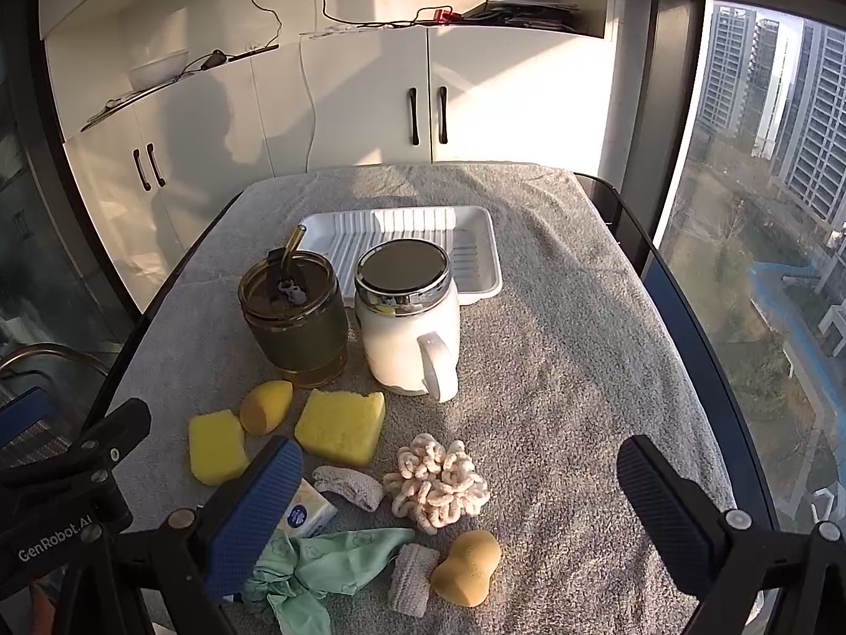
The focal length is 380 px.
Would it be wrong to say the part of the green cloth seen at (295, 572) is in the right half of the picture? yes
If a level laser beam moves downward across the image from its top, which of the white mug seen at (406, 308) or the gourd-shaped tan sponge seen at (462, 578) does it cross first? the white mug
